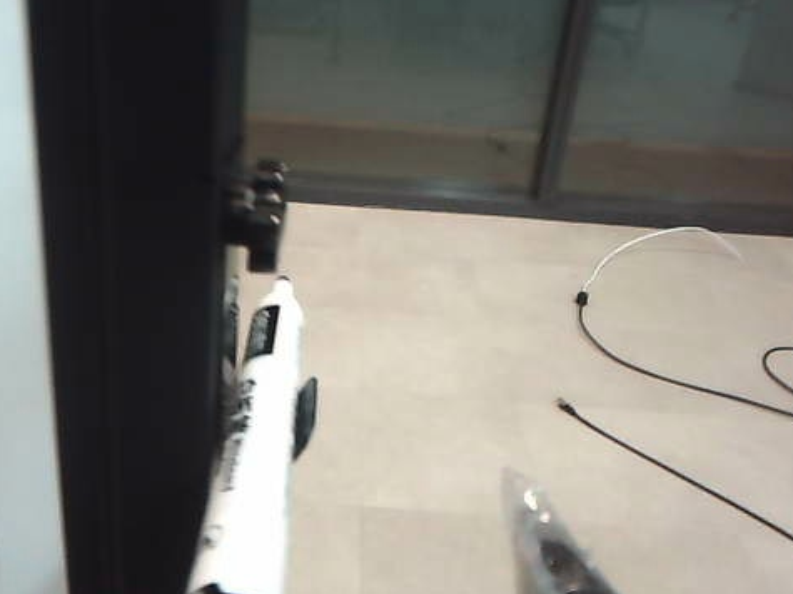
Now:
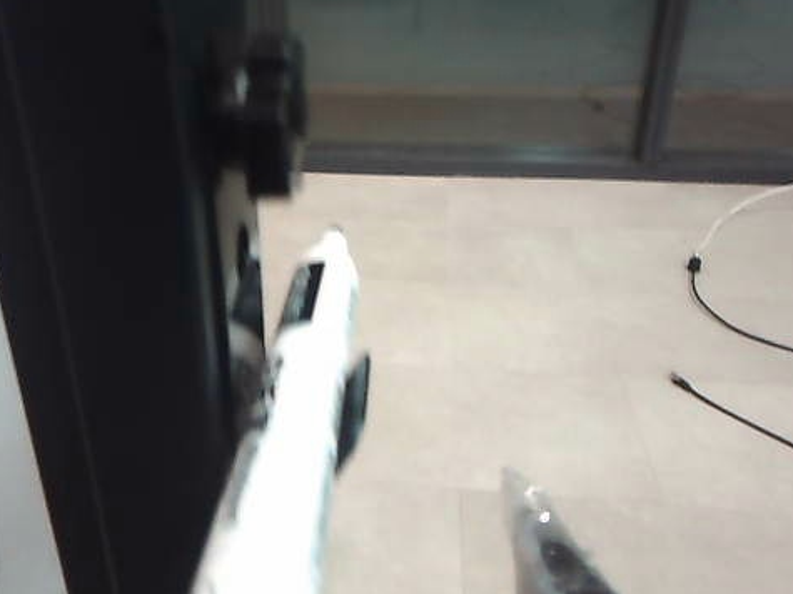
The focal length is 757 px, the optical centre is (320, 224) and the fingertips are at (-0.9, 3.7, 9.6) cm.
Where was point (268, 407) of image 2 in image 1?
[246, 413]
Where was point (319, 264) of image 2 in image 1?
[275, 306]
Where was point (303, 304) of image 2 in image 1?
[265, 339]
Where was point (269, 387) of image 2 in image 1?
[245, 401]
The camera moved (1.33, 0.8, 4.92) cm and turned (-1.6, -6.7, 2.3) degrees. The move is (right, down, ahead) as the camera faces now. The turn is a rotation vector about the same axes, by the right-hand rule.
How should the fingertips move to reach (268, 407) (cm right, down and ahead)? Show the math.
In image 1: (246, 413)
Lens distortion: small
With the camera's turn undone = (246, 413) rotated by (1.6, 6.7, -2.3) degrees = (342, 391)
Shift in x = 342 - 268 = 74 px
Pixels from centre = 342 - 320 = 22 px
Depth = (focal length * move right - pixels from centre * move ahead) / shift = (757 * 1.33 - 22 * 4.92) / 74 = (1006.81 - 108.24) / 74 = 898.57 / 74 = 12.1 cm
Right of the camera = (x - centre x) * depth / focal length = (268 - 320) * 12.1 / 757 = -0.8 cm
Down from the camera = (y - centre y) * depth / focal length = (407 - 224) * 12.1 / 757 = 2.9 cm
From the fingertips = (right, down, depth) - fingertips = (-0.8, 2.9, 12.1) - (-0.9, 3.7, 9.6) = (0.1, -0.8, 2.5) cm
Is that point where the fingertips would close? no
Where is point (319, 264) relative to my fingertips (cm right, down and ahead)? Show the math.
In image 1: (275, 306)
Lens distortion: small
With the camera's turn undone = (275, 306) rotated by (1.6, 6.7, -2.3) degrees = (367, 285)
Shift in x = 367 - 319 = 48 px
Pixels from centre = 367 - 320 = 47 px
Depth = (focal length * move right - pixels from centre * move ahead) / shift = (757 * 1.33 - 47 * 4.92) / 48 = (1006.81 - 231.24) / 48 = 775.57 / 48 = 16.2 cm
Right of the camera = (x - centre x) * depth / focal length = (319 - 320) * 16.2 / 757 = 0.0 cm
Down from the camera = (y - centre y) * depth / focal length = (264 - 224) * 16.2 / 757 = 0.9 cm
From the fingertips = (right, down, depth) - fingertips = (0.0, 0.9, 16.2) - (-0.9, 3.7, 9.6) = (0.9, -2.8, 6.6) cm
Is that point where the fingertips would close? no
